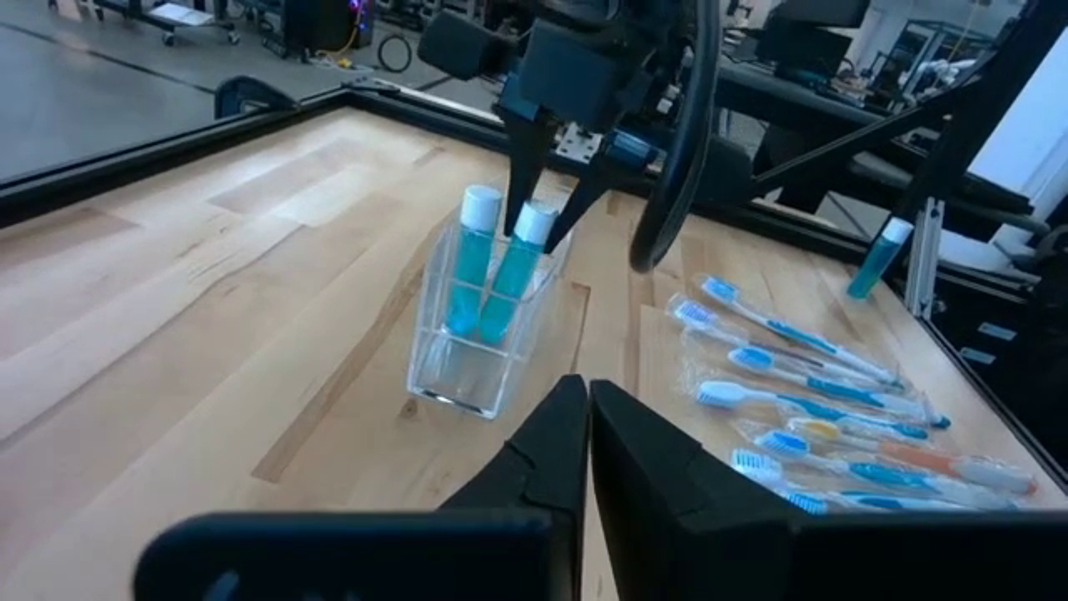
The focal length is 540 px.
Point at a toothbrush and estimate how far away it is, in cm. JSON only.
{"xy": [725, 394], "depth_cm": 39.0}
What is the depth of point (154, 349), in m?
0.306
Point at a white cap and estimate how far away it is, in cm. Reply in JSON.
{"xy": [479, 209], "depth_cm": 35.2}
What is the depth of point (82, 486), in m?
0.227
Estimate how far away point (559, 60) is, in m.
0.260
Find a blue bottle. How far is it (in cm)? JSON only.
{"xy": [539, 216], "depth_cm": 33.8}
